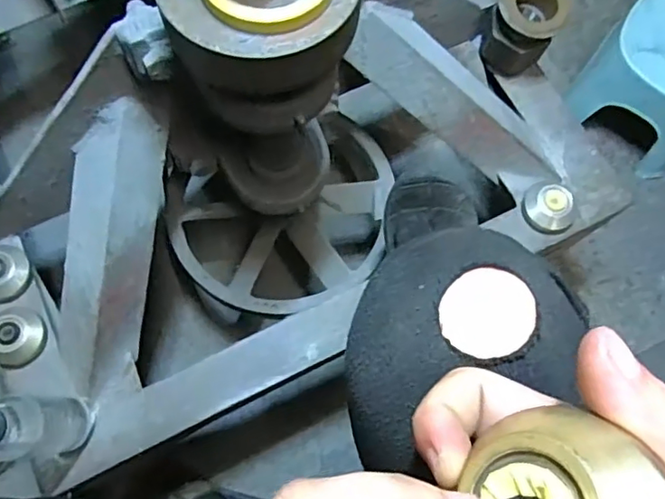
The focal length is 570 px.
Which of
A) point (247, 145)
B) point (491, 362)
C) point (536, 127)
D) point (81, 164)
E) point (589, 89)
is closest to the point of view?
point (491, 362)

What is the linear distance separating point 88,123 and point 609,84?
75.8 centimetres

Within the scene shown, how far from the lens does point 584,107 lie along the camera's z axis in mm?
941

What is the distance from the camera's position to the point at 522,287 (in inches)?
8.93

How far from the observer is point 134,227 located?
56.9cm

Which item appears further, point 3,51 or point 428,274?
point 3,51

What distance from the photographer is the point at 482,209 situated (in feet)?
3.18

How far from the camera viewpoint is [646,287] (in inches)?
36.32

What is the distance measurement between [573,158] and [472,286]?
0.53 meters

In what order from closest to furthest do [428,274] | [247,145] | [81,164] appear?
[428,274] → [81,164] → [247,145]

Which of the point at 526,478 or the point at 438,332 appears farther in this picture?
the point at 438,332

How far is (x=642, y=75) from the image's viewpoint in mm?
834

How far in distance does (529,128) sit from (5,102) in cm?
90.9

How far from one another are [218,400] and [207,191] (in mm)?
455

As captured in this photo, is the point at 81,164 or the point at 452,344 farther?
the point at 81,164

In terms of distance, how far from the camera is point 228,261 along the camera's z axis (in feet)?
3.13

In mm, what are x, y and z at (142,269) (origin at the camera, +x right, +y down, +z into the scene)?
(-200, 21, 593)

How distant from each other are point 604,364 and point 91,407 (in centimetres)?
55.1

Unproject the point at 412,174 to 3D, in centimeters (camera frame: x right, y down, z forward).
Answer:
(8.2, -7.8, 58.6)

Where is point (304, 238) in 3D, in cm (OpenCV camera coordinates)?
(-3.7, -1.5, 74.9)

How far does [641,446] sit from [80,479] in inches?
22.35

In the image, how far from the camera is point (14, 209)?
60.1 cm

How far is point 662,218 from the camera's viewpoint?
95.1cm
